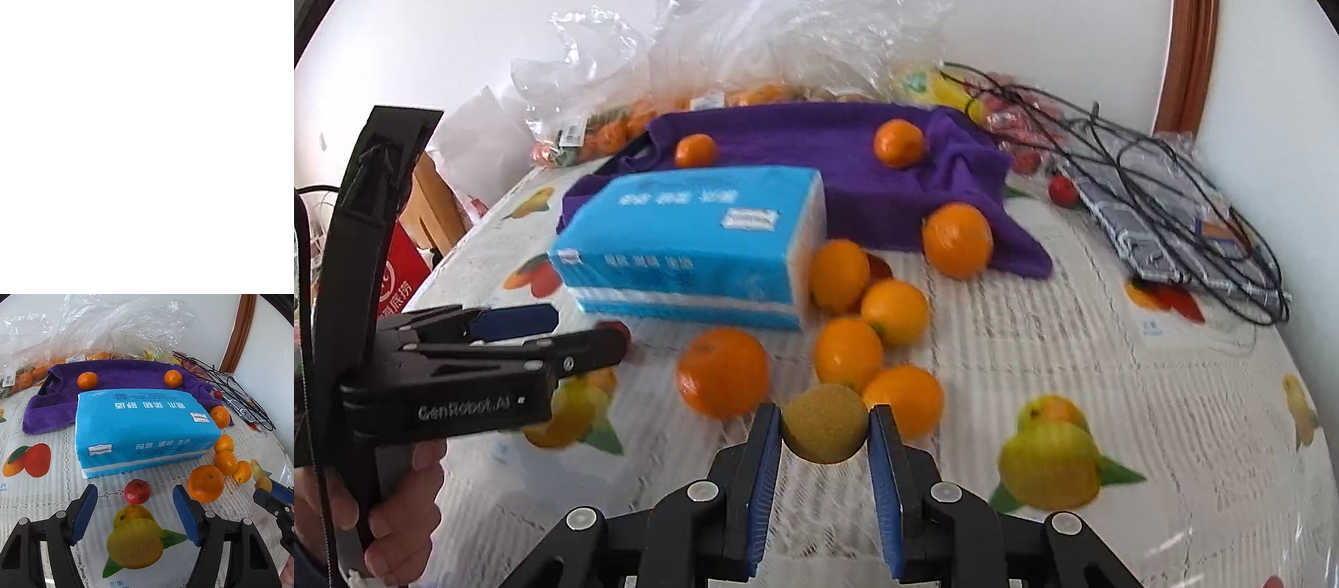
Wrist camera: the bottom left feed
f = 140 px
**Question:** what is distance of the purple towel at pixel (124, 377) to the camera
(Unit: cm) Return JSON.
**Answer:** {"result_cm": 29.5}

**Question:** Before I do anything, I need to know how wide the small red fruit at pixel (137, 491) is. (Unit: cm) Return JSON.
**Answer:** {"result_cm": 2.5}

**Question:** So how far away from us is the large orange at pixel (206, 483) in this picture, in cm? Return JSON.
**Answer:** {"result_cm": 12.5}

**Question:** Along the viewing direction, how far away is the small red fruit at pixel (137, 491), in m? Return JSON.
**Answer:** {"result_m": 0.122}

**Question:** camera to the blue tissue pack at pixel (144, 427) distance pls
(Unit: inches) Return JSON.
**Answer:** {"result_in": 4.6}

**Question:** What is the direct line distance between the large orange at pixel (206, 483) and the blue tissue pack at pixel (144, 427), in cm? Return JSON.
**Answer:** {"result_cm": 8.3}

